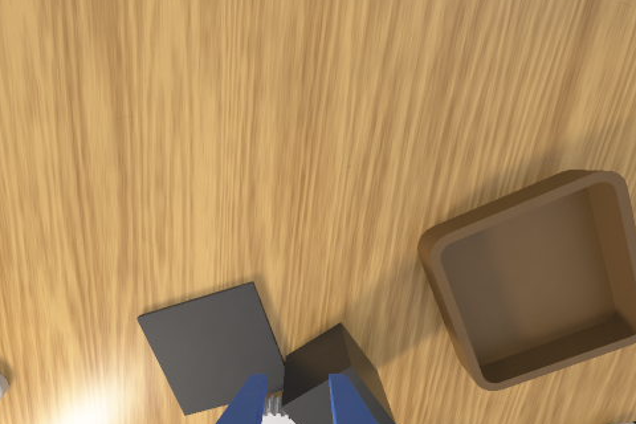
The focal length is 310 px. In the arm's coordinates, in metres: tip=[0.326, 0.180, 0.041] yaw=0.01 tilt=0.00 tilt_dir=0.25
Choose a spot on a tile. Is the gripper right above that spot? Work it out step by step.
Tile: at (213, 346)
Going straight down, the gripper lands at: (300, 287)
Gap right in the image ≈ -0.057 m
Gap up in the image ≈ -0.039 m
Image right, in the arm's axes = (cos(yaw), sin(yaw)) = (cos(0.01), sin(0.01)) = (1.000, 0.010)
Image up, in the arm's axes = (-sin(yaw), cos(yaw)) = (-0.010, 1.000)
Move = gap right · image right + gap up · image up = -0.057 · (1.000, 0.010) + (-0.039) · (-0.010, 1.000) = (-0.057, -0.040) m
New position = tip + move = (0.326, 0.180) + (-0.057, -0.040) = (0.269, 0.140) m
Distance to move = √((-0.057)² + (-0.040)²) = 0.070 m
Lined up (within 0.02 m)? 0.070 ≥ 0.02, so no
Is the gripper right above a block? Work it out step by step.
Block: at (314, 386)
Going straight down, the gripper lands at: (300, 287)
Gap right in the image ≈ 0.008 m
Gap up in the image ≈ -0.037 m
Image right, in the arm's axes = (cos(yaw), sin(yaw)) = (cos(0.01), sin(0.01)) = (1.000, 0.010)
Image up, in the arm's axes = (-sin(yaw), cos(yaw)) = (-0.010, 1.000)
Move = gap right · image right + gap up · image up = 0.008 · (1.000, 0.010) + (-0.037) · (-0.010, 1.000) = (0.008, -0.037) m
New position = tip + move = (0.326, 0.180) + (0.008, -0.037) = (0.334, 0.143) m
Distance to move = √(0.008² + (-0.037)²) = 0.038 m
Lined up (within 0.02 m)? 0.038 ≥ 0.02, so no
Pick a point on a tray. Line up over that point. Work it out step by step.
Tray: at (539, 278)
Going straight down, the gripper lands at: (300, 287)
Gap right in the image ≈ 0.148 m
Gap up in the image ≈ 0.007 m
Image right, in the arm's axes = (cos(yaw), sin(yaw)) = (cos(0.01), sin(0.01)) = (1.000, 0.010)
Image up, in the arm's axes = (-sin(yaw), cos(yaw)) = (-0.010, 1.000)
Move = gap right · image right + gap up · image up = 0.148 · (1.000, 0.010) + 0.007 · (-0.010, 1.000) = (0.148, 0.008) m
New position = tip + move = (0.326, 0.180) + (0.148, 0.008) = (0.474, 0.188) m
Distance to move = √(0.148² + 0.008²) = 0.148 m
Lined up already (within 0.02 m)? 0.148 ≥ 0.02, so no
